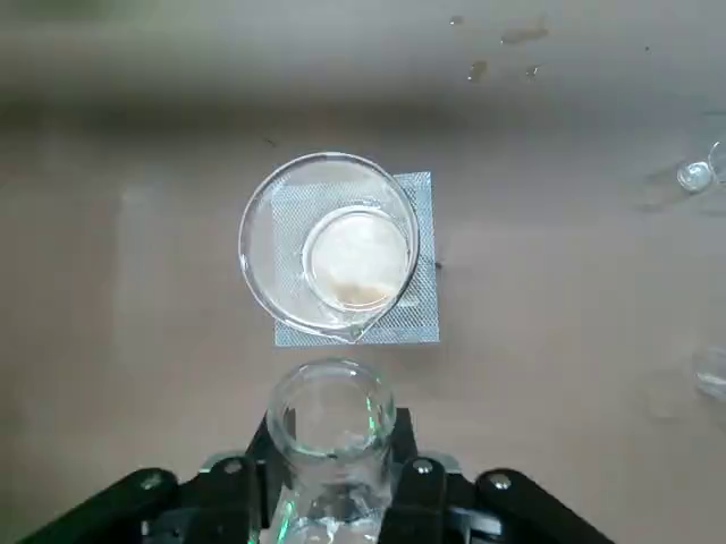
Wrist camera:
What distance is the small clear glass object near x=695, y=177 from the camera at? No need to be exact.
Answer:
Close to 0.43m.
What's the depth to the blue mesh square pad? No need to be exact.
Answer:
0.33m.
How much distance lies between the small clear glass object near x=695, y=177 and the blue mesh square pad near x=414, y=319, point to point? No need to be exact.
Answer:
I'd say 0.33m.
